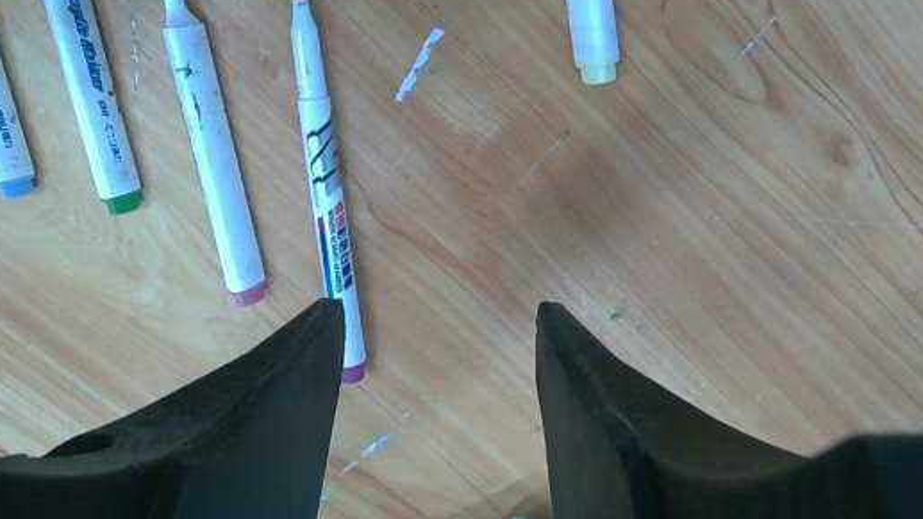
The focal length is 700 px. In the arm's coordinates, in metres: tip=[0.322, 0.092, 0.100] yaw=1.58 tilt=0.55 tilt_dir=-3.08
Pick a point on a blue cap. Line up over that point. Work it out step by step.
Blue cap: at (18, 188)
Where the gripper would land: (456, 207)
Error right in the image ≈ -0.144 m
Error up in the image ≈ 0.007 m
Image right, in the arm's axes = (cos(yaw), sin(yaw)) = (cos(1.58), sin(1.58)) = (-0.009, 1.000)
Image up, in the arm's axes = (-sin(yaw), cos(yaw)) = (-1.000, -0.009)
Move = error right · image right + error up · image up = -0.144 · (-0.009, 1.000) + 0.007 · (-1.000, -0.009) = (-0.006, -0.144) m
Target = tip + move = (0.322, 0.092) + (-0.006, -0.144) = (0.316, -0.052) m
Distance to move = √((-0.006)² + (-0.144)²) = 0.144 m
Lined up before moving (within 0.02 m)? 0.144 ≥ 0.02, so no
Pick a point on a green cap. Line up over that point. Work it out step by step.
Green cap: at (118, 205)
Where the gripper would land: (456, 207)
Error right in the image ≈ -0.110 m
Error up in the image ≈ 0.002 m
Image right, in the arm's axes = (cos(yaw), sin(yaw)) = (cos(1.58), sin(1.58)) = (-0.009, 1.000)
Image up, in the arm's axes = (-sin(yaw), cos(yaw)) = (-1.000, -0.009)
Move = error right · image right + error up · image up = -0.110 · (-0.009, 1.000) + 0.002 · (-1.000, -0.009) = (-0.001, -0.110) m
Target = tip + move = (0.322, 0.092) + (-0.001, -0.110) = (0.321, -0.018) m
Distance to move = √((-0.001)² + (-0.110)²) = 0.110 m
Lined up before moving (within 0.02 m)? 0.110 ≥ 0.02, so no
